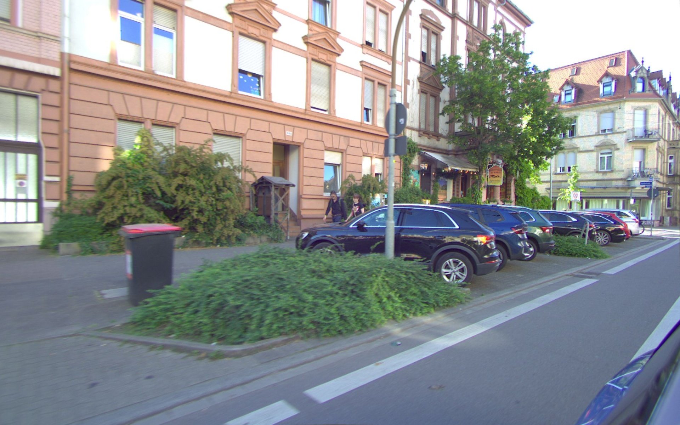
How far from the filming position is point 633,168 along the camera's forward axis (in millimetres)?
34802

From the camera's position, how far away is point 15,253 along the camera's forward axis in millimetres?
8031

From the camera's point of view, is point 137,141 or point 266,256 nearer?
point 266,256

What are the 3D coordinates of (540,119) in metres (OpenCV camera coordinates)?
(10.16, -4.24, 17.39)

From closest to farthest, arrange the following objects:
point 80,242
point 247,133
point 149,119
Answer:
point 80,242, point 149,119, point 247,133

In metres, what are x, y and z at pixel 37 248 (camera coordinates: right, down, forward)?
(-7.25, 0.95, 8.54)

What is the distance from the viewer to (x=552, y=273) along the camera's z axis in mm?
8504

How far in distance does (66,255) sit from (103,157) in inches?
127

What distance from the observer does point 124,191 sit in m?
8.83

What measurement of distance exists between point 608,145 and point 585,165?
269cm

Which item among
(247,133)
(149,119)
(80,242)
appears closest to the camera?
(80,242)

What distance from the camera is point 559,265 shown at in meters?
9.71

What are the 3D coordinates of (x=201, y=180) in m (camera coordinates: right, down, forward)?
(-3.88, -0.79, 10.20)

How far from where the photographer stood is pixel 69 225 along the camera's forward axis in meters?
8.34

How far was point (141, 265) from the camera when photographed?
4731 mm

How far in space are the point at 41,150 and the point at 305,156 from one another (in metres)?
8.32

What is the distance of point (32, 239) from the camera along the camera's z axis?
30.2ft

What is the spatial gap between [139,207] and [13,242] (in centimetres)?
333

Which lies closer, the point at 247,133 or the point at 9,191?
the point at 9,191

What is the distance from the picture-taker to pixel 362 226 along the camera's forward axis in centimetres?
729

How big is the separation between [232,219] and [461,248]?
6.58 m

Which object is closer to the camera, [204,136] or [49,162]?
[49,162]

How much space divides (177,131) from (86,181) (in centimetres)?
289
